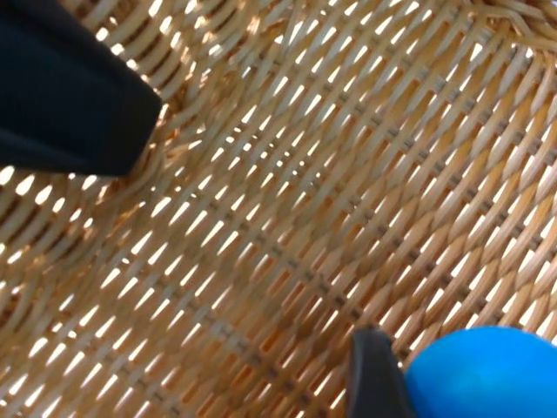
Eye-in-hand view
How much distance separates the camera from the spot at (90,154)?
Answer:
~5 inches
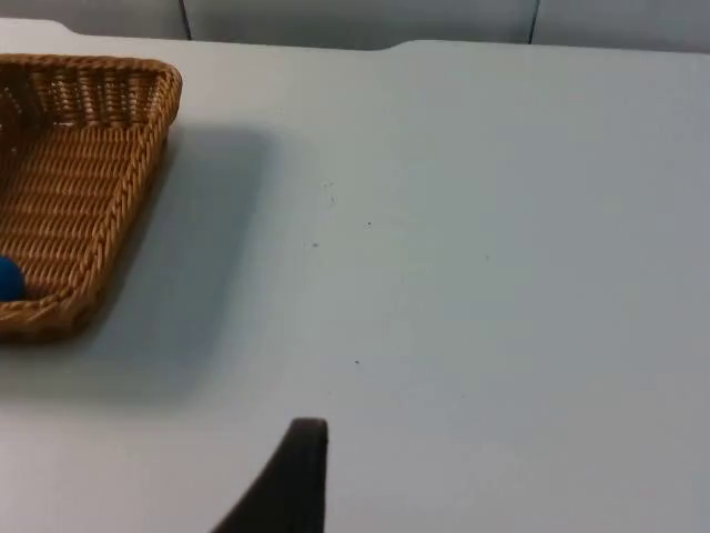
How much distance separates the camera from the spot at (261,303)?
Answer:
~20 inches
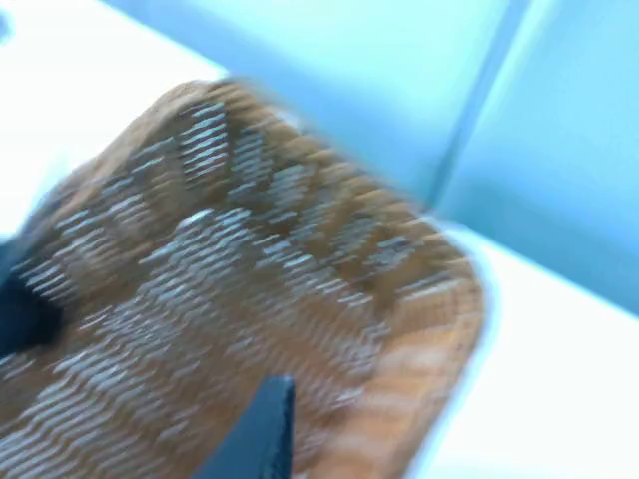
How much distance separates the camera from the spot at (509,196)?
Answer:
~22 inches
